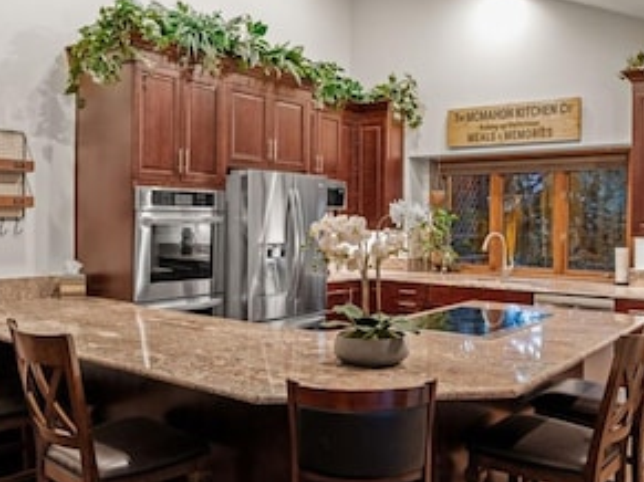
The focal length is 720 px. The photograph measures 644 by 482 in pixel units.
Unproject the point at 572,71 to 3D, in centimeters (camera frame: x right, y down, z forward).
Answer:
(201, -136, 574)

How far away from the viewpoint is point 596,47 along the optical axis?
5611 mm

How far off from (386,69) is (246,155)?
7.74 feet

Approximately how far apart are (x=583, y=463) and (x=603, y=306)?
2.94 meters

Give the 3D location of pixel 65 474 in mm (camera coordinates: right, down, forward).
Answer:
(-897, 815, 2516)

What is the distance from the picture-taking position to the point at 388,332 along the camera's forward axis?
256 centimetres

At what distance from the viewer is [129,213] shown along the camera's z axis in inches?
171

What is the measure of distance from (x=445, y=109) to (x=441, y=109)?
45mm

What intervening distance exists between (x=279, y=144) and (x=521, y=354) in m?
3.07

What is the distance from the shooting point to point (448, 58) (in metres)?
6.40

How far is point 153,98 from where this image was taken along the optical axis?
14.6ft

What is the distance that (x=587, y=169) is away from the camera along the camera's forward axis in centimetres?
591

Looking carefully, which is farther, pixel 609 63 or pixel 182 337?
pixel 609 63

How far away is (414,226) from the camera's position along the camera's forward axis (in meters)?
2.54

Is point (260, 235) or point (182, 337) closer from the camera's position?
point (182, 337)

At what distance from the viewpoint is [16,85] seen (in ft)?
14.6

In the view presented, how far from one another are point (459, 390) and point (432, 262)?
4.41 m

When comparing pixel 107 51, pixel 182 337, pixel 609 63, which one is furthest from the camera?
pixel 609 63

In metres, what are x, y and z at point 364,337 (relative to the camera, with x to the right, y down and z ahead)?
(0.15, 0.34, 2.54)

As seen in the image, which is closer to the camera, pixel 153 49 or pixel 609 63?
pixel 153 49

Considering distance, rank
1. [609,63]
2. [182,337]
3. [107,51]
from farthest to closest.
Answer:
[609,63] → [107,51] → [182,337]

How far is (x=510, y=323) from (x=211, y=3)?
12.1 feet

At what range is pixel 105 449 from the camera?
252 cm
